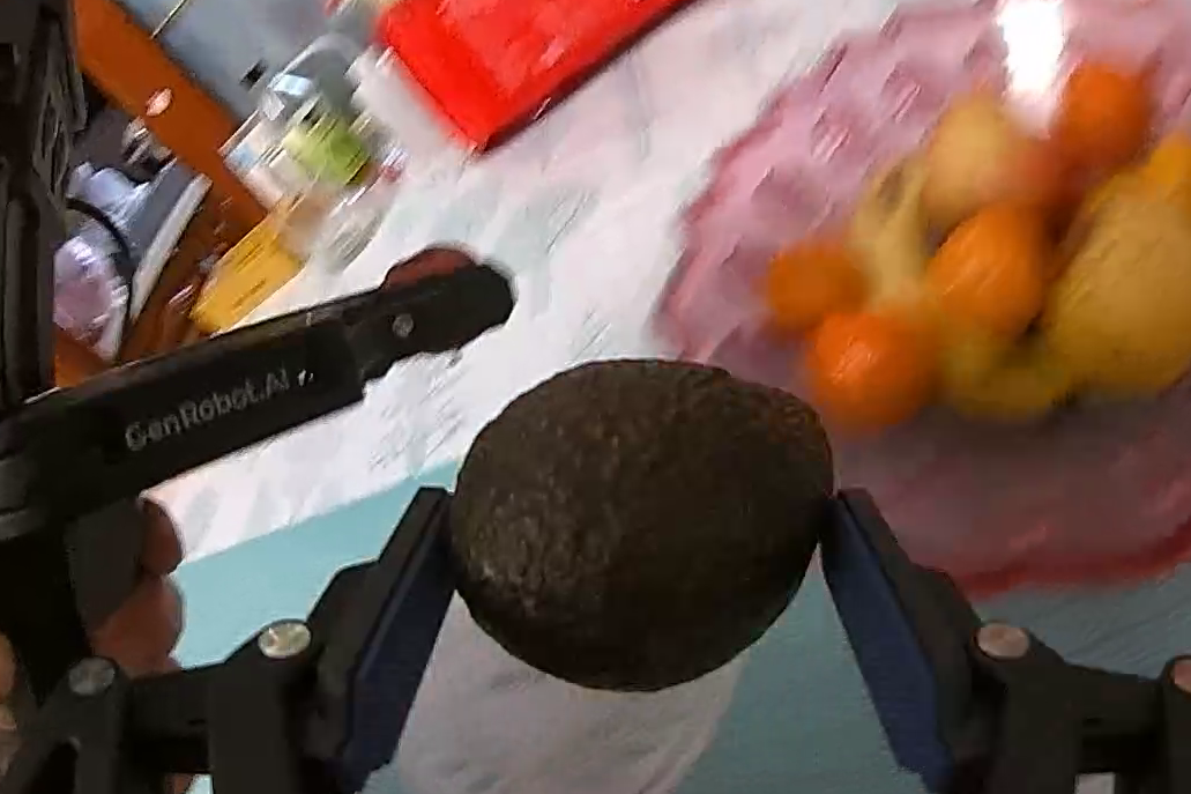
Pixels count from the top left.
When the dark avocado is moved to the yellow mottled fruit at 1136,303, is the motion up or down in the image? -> up
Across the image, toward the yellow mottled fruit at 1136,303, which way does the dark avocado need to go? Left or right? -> right
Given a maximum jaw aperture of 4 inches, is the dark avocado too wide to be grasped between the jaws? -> no
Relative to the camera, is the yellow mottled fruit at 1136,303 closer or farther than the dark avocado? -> farther
